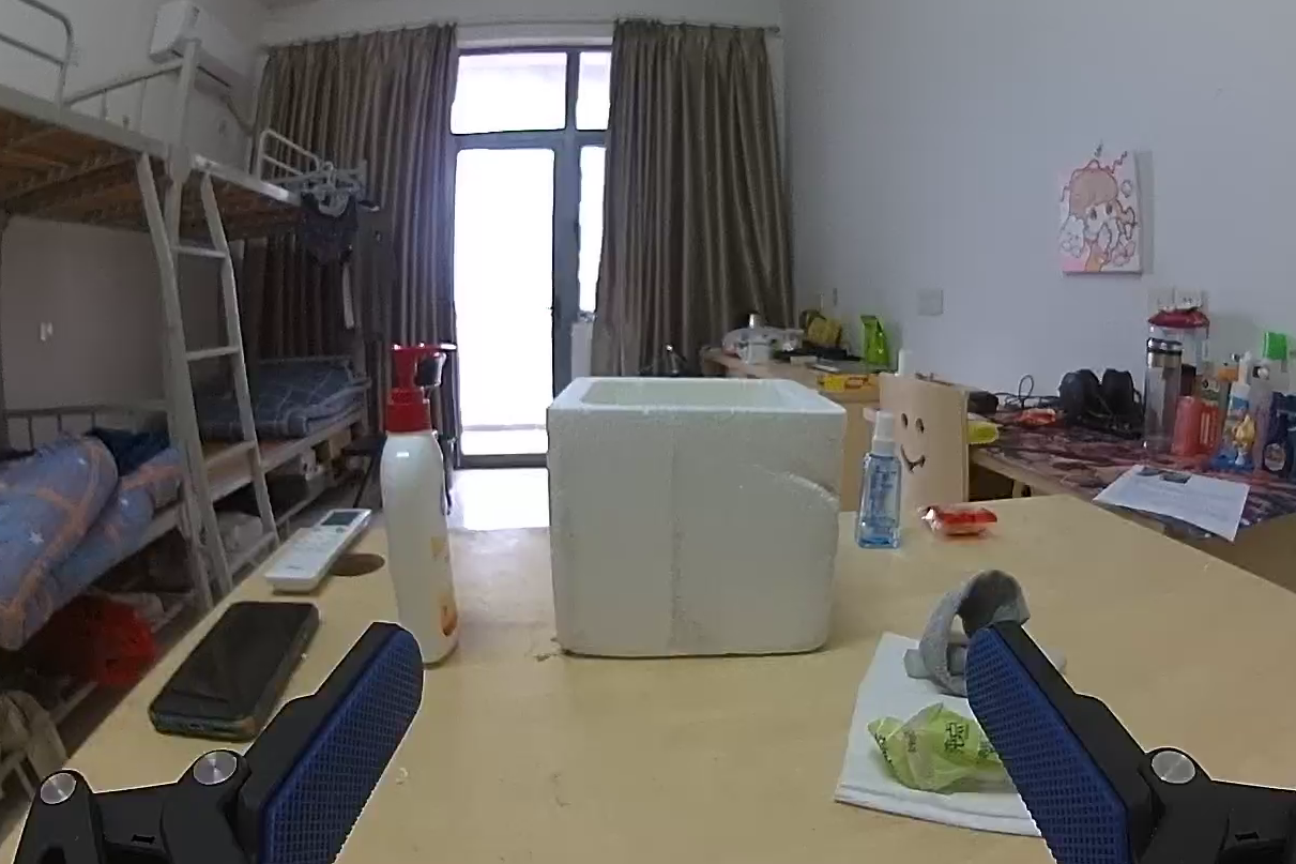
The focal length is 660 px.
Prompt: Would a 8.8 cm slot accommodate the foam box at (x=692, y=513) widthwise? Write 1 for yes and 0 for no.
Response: 0

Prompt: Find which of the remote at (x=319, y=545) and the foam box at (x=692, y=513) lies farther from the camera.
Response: Probably the remote.

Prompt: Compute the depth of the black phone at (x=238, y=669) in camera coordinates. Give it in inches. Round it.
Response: That's 13 in.

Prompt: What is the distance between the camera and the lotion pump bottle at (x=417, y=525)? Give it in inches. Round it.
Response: The camera is 14 in from the lotion pump bottle at (x=417, y=525).

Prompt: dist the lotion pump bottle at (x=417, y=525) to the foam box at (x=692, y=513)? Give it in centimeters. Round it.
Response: About 17 cm, straight-line.

